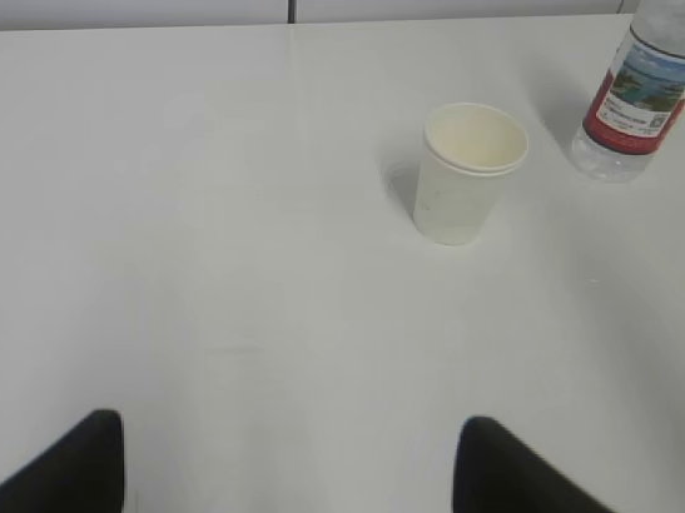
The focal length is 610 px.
<question>Whether the cup is to the gripper's right.</question>
<answer>Yes.</answer>
<question>Along the approach direction, how far must the gripper still advance to reach the cup? Give it in cm. A rough figure will do.</question>
<answer>Approx. 36 cm.</answer>
